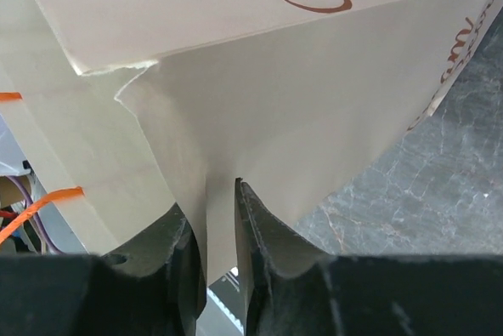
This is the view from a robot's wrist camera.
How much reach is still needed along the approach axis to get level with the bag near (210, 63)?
0.007 metres
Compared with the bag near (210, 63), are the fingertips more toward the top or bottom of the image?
bottom
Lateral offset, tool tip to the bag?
left 0.002 metres
